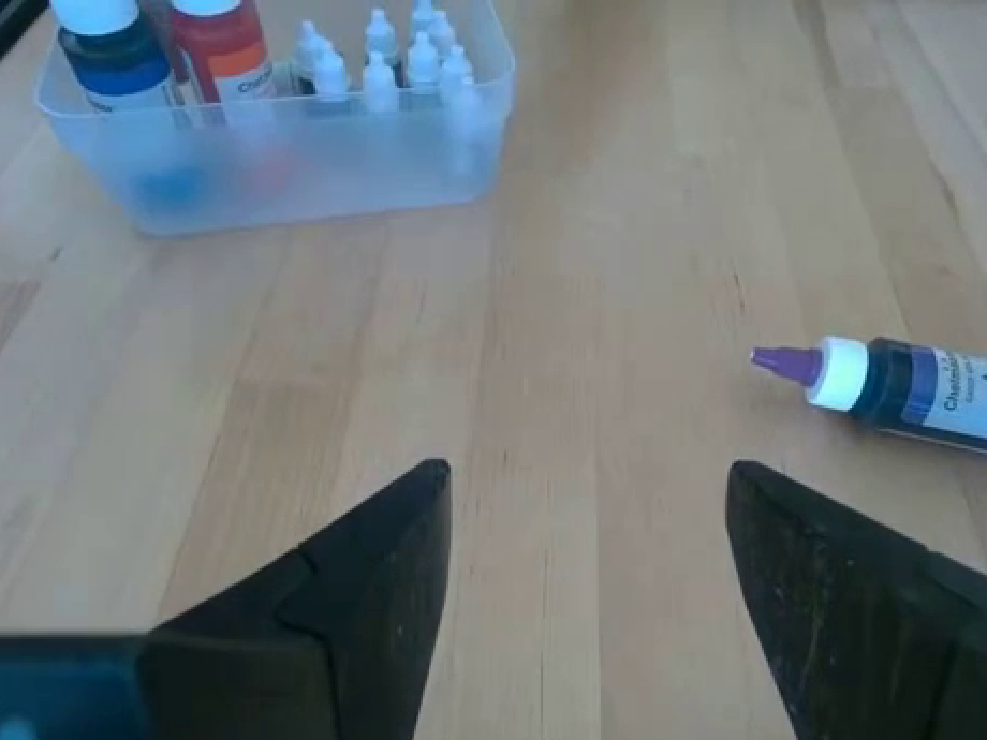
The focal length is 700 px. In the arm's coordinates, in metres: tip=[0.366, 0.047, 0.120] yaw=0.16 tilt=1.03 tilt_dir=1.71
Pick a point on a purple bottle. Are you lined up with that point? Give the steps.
Purple bottle: pixel (947, 395)
Going straight down, the gripper lands at: (545, 708)
Error right in the image ≈ 0.144 m
Error up in the image ≈ 0.099 m
Image right, in the arm's axes = (cos(yaw), sin(yaw)) = (cos(0.16), sin(0.16)) = (0.987, 0.159)
Image up, in the arm's axes = (-sin(yaw), cos(yaw)) = (-0.159, 0.987)
Move = error right × image right + error up × image up = 0.144 × (0.987, 0.159) + 0.099 × (-0.159, 0.987) = (0.126, 0.121) m
Goal = tip + move = (0.366, 0.047) + (0.126, 0.121) = (0.492, 0.168) m
Distance to move = √(0.126² + 0.121²) = 0.175 m
Lined up (within 0.02 m)? 0.175 ≥ 0.02, so no
